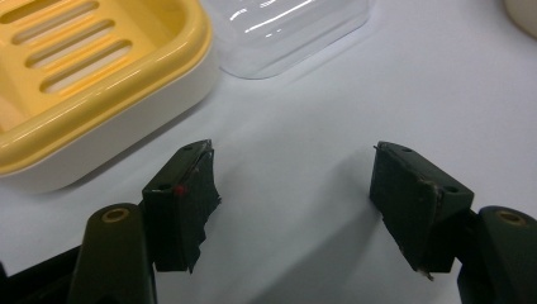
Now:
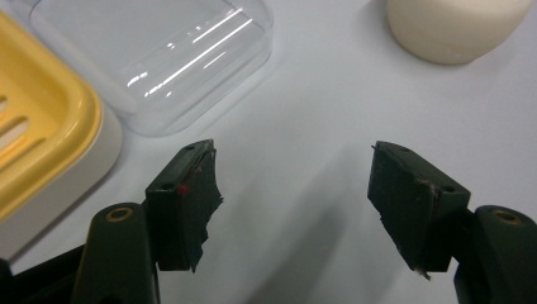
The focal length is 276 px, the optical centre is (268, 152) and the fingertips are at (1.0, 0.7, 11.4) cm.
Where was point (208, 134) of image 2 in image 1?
[290, 89]
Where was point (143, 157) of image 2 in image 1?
[232, 95]
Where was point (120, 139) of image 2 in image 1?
[216, 71]
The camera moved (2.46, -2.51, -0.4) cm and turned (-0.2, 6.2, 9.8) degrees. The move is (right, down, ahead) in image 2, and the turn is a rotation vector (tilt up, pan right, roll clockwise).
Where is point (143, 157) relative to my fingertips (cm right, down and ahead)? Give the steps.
Same point in image 1: (232, 95)
Lens distortion: small
With the camera's turn undone = (232, 95) rotated by (0.2, -6.2, -9.8) degrees = (192, 102)
Parallax in y = 102 - 157 = -55 px
Pixels from centre = 102 - 152 = -50 px
Depth = (focal length * move down - pixels from centre * move ahead) / parallax = (276 * (-2.51) - (-50) * (-0.4)) / (-55) = (-692.76 - 20) / (-55) = -712.76 / (-55) = 13.0 cm
Right of the camera = (x - centre x) * depth / focal length = (143 - 268) * 13.0 / 276 = -5.9 cm
Down from the camera = (y - centre y) * depth / focal length = (157 - 152) * 13.0 / 276 = 0.2 cm
Offset = (right, down, depth) - fingertips = (-5.9, 0.2, 13.0) - (1.0, 0.7, 11.4) = (-6.9, -0.5, 1.6) cm
Between the fingers? no
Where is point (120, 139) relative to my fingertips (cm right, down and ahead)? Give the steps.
Same point in image 1: (216, 71)
Lens distortion: small
With the camera's turn undone = (216, 71) rotated by (0.2, -6.2, -9.8) degrees = (171, 80)
Parallax in y = 80 - 139 = -59 px
Pixels from centre = 80 - 152 = -72 px
Depth = (focal length * move down - pixels from centre * move ahead) / parallax = (276 * (-2.51) - (-72) * (-0.4)) / (-59) = (-692.76 - 28.8) / (-59) = -721.56 / (-59) = 12.2 cm
Right of the camera = (x - centre x) * depth / focal length = (120 - 268) * 12.2 / 276 = -6.5 cm
Down from the camera = (y - centre y) * depth / focal length = (139 - 152) * 12.2 / 276 = -0.6 cm
Offset = (right, down, depth) - fingertips = (-6.5, -0.6, 12.2) - (1.0, 0.7, 11.4) = (-7.5, -1.3, 0.8) cm
Between the fingers? no
